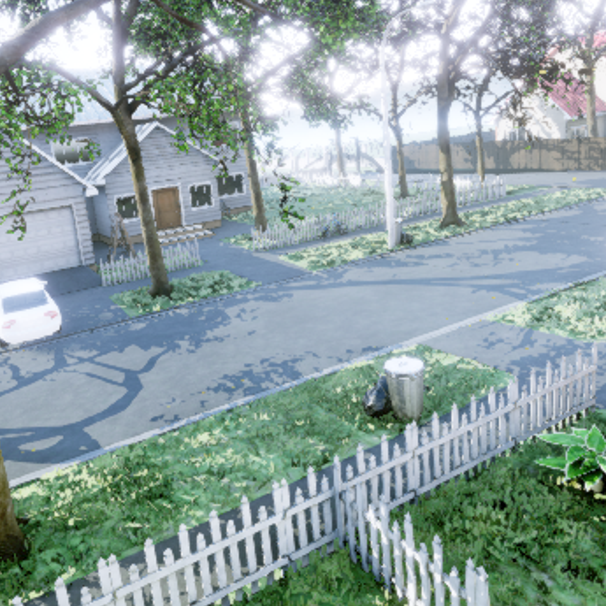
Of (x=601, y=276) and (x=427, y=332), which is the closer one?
(x=427, y=332)

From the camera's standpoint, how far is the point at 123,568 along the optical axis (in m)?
7.08

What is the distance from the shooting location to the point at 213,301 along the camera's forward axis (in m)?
18.0

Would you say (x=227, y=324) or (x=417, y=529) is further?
(x=227, y=324)

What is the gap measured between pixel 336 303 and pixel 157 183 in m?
14.8

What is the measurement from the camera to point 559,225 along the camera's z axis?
24394 millimetres

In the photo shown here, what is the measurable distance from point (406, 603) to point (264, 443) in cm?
377

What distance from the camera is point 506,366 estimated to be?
39.2ft

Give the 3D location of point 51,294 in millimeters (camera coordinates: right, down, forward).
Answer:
(-9195, -332, 19540)

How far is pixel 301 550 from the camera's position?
6948 mm

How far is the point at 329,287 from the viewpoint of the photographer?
727 inches

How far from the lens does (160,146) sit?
27.1 metres

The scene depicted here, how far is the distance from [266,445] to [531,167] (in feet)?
132

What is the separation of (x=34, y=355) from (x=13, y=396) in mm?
2488

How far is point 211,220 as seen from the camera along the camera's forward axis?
97.1 ft

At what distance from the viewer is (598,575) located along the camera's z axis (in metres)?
6.66

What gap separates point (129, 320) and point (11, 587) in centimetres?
1051

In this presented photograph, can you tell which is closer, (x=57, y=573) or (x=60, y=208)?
(x=57, y=573)

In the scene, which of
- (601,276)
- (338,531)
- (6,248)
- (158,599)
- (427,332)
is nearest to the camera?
(158,599)

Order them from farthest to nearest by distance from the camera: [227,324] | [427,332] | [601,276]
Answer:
1. [601,276]
2. [227,324]
3. [427,332]

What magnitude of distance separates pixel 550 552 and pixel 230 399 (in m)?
6.20

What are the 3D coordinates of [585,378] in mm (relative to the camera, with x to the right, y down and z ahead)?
(4413, 1143, 9739)

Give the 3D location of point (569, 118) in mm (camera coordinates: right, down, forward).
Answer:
(19525, -13893, 43505)
